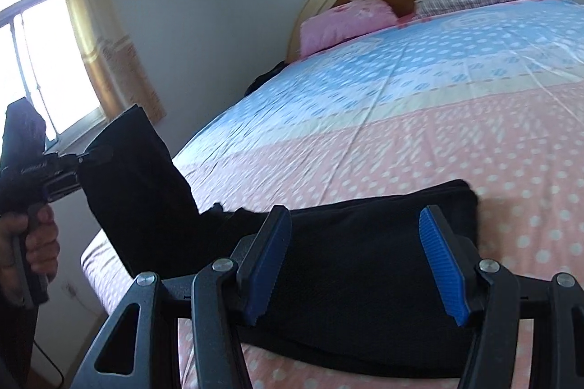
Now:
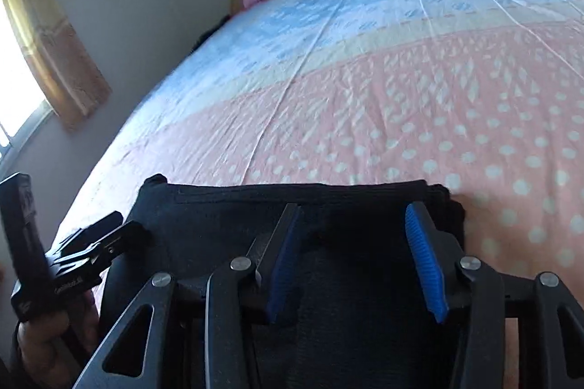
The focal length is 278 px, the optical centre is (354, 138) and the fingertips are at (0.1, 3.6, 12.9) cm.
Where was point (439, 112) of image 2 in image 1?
[474, 149]
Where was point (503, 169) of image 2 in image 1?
[514, 185]
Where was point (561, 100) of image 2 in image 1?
[563, 140]
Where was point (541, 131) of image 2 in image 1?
[545, 161]
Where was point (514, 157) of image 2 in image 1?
[522, 177]
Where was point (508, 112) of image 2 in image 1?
[523, 149]
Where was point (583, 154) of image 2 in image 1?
[573, 175]
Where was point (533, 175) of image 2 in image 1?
[534, 189]
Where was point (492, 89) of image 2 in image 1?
[514, 134]
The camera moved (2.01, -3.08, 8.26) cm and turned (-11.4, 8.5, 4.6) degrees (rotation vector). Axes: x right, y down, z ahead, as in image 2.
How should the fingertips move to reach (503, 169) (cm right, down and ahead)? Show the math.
In image 1: (514, 185)
Lens distortion: large, but it has little effect on this depth
With the camera's turn undone = (514, 185) rotated by (11.4, -8.5, -4.6) degrees = (463, 118)
Shift in y = 118 - 169 = -51 px
Pixels from centre = 118 - 138 = -20 px
Depth = (focal length · move down - pixels from centre · move ahead) / shift = (278 · (-3.08) - (-20) · 8.26) / (-51) = (-856.24 - (-165.2)) / (-51) = -691.04 / (-51) = 13.5 cm
Right of the camera ≈ 8.1 cm
Down from the camera ≈ 1.7 cm
Offset = (right, down, depth) - fingertips = (8.1, 1.7, 13.5) - (0.1, 3.6, 12.9) = (8.0, -1.9, 0.6) cm
Is that point where the fingertips would close? no
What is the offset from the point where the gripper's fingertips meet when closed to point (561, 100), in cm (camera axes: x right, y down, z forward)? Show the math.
In image 1: (563, 140)
Lens distortion: too large to triangulate
Depth ≈ 16.2 cm
Right of the camera ≈ 15.3 cm
Down from the camera ≈ -2.8 cm
Offset = (right, down, depth) - fingertips = (15.3, -2.8, 16.2) - (0.1, 3.6, 12.9) = (15.2, -6.4, 3.3) cm
Is that point where the fingertips would close? no
